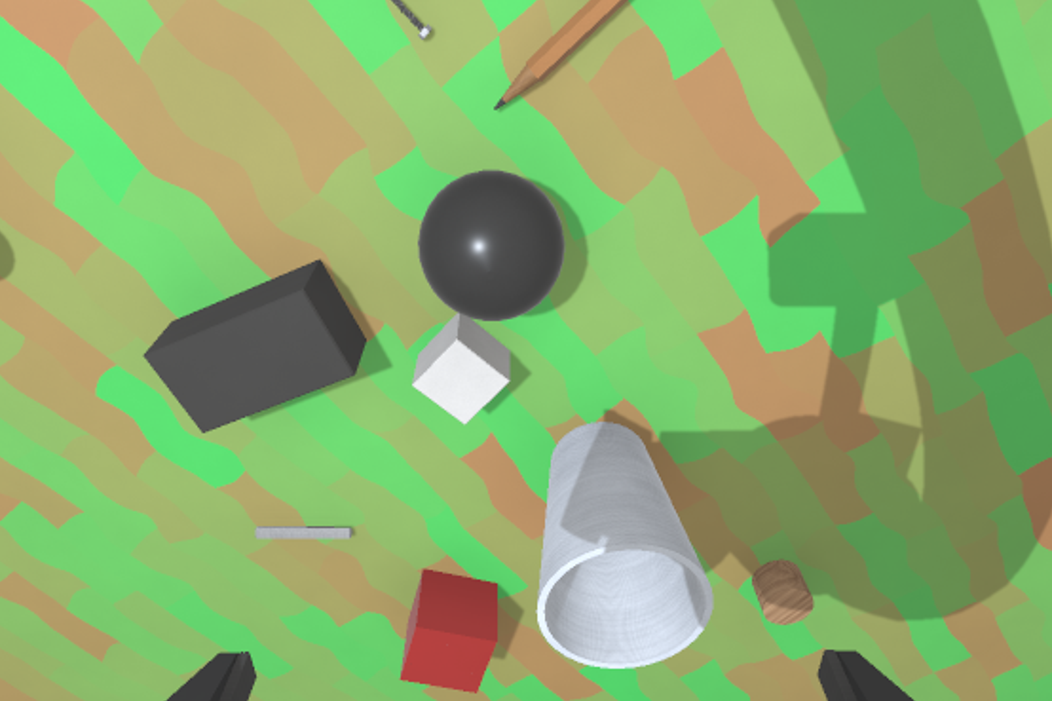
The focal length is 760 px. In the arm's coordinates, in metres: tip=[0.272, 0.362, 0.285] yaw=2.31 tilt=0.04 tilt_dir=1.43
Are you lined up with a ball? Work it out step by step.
Ball: pixel (490, 246)
Spot straight below the gripper: (517, 242)
Offset right in the picture ≈ -0.009 m
Offset up in the picture ≈ 0.000 m
Picture right, in the arm's axes = (cos(yaw), sin(yaw)) = (cos(2.31), sin(2.31)) = (-0.674, 0.739)
Picture up, in the arm's axes = (-sin(yaw), cos(yaw)) = (-0.739, -0.674)
Move = offset right · picture right + offset up · picture up = -0.009 · (-0.674, 0.739) + 0.000 · (-0.739, -0.674) = (0.006, -0.007) m
New position = tip + move = (0.272, 0.362) + (0.006, -0.007) = (0.278, 0.355) m
Length of the move = √(0.006² + (-0.007)²) = 0.009 m
Lined up (within 0.02 m)? 0.009 < 0.02, so yes
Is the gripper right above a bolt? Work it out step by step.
Bolt: pixel (411, 18)
Spot straight below the gripper: (517, 242)
Offset right in the picture ≈ -0.037 m
Offset up in the picture ≈ 0.066 m
Picture right, in the arm's axes = (cos(yaw), sin(yaw)) = (cos(2.31), sin(2.31)) = (-0.674, 0.739)
Picture up, in the arm's axes = (-sin(yaw), cos(yaw)) = (-0.739, -0.674)
Move = offset right · picture right + offset up · picture up = -0.037 · (-0.674, 0.739) + 0.066 · (-0.739, -0.674) = (-0.024, -0.072) m
New position = tip + move = (0.272, 0.362) + (-0.024, -0.072) = (0.248, 0.290) m
Length of the move = √((-0.024)² + (-0.072)²) = 0.076 m
Lined up (within 0.02 m)? 0.076 ≥ 0.02, so no
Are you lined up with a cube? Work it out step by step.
Cube: pixel (450, 631)
Spot straight below the gripper: (517, 242)
Offset right in the picture ≈ -0.038 m
Offset up in the picture ≈ -0.210 m
Picture right, in the arm's axes = (cos(yaw), sin(yaw)) = (cos(2.31), sin(2.31)) = (-0.674, 0.739)
Picture up, in the arm's axes = (-sin(yaw), cos(yaw)) = (-0.739, -0.674)
Move = offset right · picture right + offset up · picture up = -0.038 · (-0.674, 0.739) + (-0.210) · (-0.739, -0.674) = (0.181, 0.113) m
New position = tip + move = (0.272, 0.362) + (0.181, 0.113) = (0.453, 0.475) m
Length of the move = √(0.181² + 0.113²) = 0.213 m
Lined up (within 0.02 m)? 0.213 ≥ 0.02, so no
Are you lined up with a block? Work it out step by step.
Block: pixel (462, 367)
Spot straight below the gripper: (517, 242)
Offset right in the picture ≈ -0.025 m
Offset up in the picture ≈ -0.061 m
Picture right, in the arm's axes = (cos(yaw), sin(yaw)) = (cos(2.31), sin(2.31)) = (-0.674, 0.739)
Picture up, in the arm's axes = (-sin(yaw), cos(yaw)) = (-0.739, -0.674)
Move = offset right · picture right + offset up · picture up = -0.025 · (-0.674, 0.739) + (-0.061) · (-0.739, -0.674) = (0.062, 0.023) m
New position = tip + move = (0.272, 0.362) + (0.062, 0.023) = (0.334, 0.385) m
Length of the move = √(0.062² + 0.023²) = 0.066 m
Lined up (within 0.02 m)? 0.066 ≥ 0.02, so no
